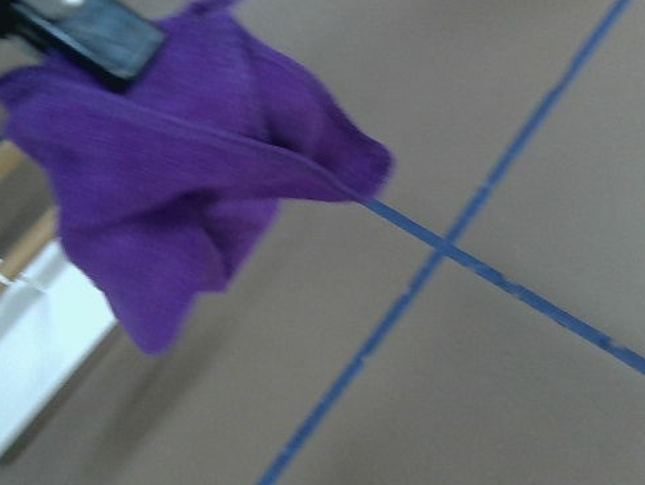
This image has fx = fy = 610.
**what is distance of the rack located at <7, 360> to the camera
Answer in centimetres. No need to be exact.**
48

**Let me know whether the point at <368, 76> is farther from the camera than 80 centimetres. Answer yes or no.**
No

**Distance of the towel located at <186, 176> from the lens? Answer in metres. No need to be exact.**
0.22

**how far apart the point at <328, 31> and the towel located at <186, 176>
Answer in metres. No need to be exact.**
0.38

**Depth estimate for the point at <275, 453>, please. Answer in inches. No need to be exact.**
17

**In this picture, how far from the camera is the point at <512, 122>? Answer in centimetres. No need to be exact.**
50

